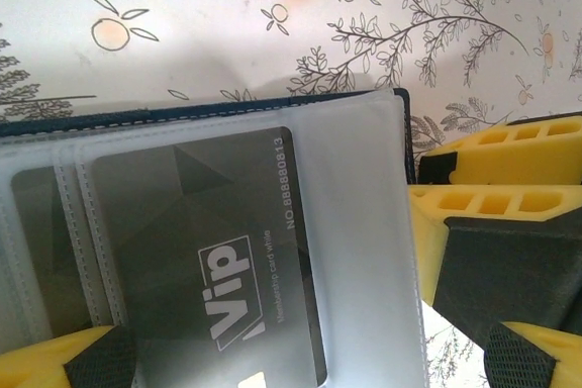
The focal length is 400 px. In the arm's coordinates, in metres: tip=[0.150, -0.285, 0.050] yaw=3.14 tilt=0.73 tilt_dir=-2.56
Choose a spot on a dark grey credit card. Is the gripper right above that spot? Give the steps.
Dark grey credit card: at (208, 260)
Where the gripper would land: (252, 310)
Offset right in the picture ≈ -0.013 m
Offset up in the picture ≈ 0.017 m
Picture right, in the arm's axes = (cos(yaw), sin(yaw)) = (cos(3.14), sin(3.14)) = (-1.000, 0.002)
Picture up, in the arm's axes = (-sin(yaw), cos(yaw)) = (-0.002, -1.000)
Move = offset right × picture right + offset up × picture up = -0.013 × (-1.000, 0.002) + 0.017 × (-0.002, -1.000) = (0.013, -0.017) m
New position = tip + move = (0.150, -0.285) + (0.013, -0.017) = (0.163, -0.302) m
Length of the move = √(0.013² + (-0.017)²) = 0.021 m
Lined up (within 0.02 m)? 0.021 ≥ 0.02, so no
